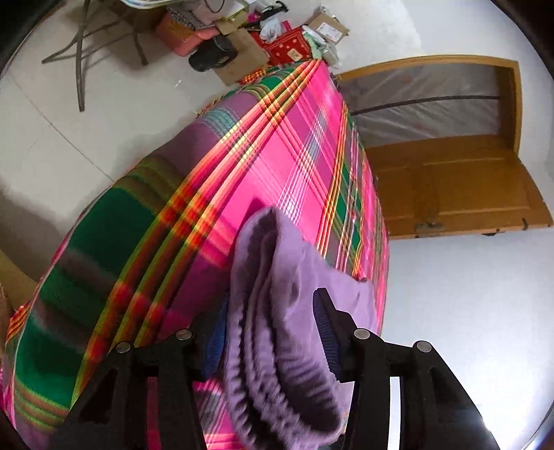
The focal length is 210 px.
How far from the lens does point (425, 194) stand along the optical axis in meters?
1.16

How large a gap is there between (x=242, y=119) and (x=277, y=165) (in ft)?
0.17

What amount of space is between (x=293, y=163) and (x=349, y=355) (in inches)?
7.02

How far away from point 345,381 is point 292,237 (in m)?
0.10

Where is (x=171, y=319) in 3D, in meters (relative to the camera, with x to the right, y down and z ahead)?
(-0.054, 0.043, 0.096)

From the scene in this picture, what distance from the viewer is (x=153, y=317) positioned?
88 millimetres

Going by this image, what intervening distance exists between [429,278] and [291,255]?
4.527 ft

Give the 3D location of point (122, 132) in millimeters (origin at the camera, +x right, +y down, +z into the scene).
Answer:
(-593, -404, 587)

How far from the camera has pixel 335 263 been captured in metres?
0.28

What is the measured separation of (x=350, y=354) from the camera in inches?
2.78

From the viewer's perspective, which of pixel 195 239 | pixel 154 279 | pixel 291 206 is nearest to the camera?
pixel 154 279

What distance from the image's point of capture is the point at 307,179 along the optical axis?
0.23 meters

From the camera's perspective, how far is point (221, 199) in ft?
0.42

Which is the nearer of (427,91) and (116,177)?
(116,177)

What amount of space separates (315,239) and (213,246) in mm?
133

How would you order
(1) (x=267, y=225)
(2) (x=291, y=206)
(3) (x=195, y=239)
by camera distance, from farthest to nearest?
(2) (x=291, y=206), (1) (x=267, y=225), (3) (x=195, y=239)

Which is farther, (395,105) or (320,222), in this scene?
(395,105)

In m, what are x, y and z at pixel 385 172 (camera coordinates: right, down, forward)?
(0.872, -0.515, 1.482)

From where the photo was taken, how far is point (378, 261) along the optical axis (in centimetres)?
56.5

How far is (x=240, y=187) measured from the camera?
0.14 meters

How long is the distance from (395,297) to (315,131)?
1.27 m

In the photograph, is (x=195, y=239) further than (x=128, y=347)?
Yes

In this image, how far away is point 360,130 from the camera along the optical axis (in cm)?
167.1
